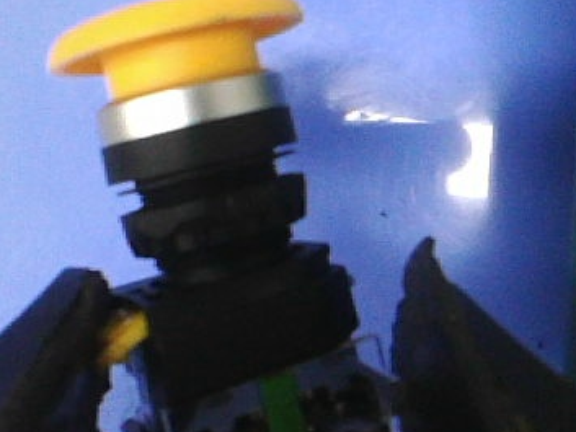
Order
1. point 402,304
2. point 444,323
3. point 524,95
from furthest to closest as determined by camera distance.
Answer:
point 524,95
point 402,304
point 444,323

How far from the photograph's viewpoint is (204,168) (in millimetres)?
111

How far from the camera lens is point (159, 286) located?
118 millimetres

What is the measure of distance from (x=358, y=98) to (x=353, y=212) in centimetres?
2.6

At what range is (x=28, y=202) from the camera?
0.643 feet

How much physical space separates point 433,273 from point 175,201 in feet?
0.124

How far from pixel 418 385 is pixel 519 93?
0.087 meters

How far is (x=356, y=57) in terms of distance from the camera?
0.182 meters

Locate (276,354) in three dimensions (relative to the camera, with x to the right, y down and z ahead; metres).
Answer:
(-0.002, 0.019, 0.112)

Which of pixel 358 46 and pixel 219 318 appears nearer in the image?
pixel 219 318

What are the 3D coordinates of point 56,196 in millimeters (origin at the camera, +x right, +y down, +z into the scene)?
(-57, -5, 195)

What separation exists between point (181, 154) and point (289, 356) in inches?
1.25

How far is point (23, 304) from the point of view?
19.8 centimetres

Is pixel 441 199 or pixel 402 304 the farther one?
pixel 441 199

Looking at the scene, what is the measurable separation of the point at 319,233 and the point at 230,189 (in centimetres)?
7.4

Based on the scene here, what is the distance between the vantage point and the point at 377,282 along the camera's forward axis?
18.4 cm

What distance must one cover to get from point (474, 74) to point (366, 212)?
0.039 meters

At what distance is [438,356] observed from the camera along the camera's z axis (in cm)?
10.4

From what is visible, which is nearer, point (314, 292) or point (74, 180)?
point (314, 292)

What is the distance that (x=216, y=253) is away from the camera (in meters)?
0.114

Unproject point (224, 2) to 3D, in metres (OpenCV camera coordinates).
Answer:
(-0.009, -0.029, 0.108)

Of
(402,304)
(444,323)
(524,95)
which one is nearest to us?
(444,323)

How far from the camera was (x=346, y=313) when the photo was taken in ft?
0.385
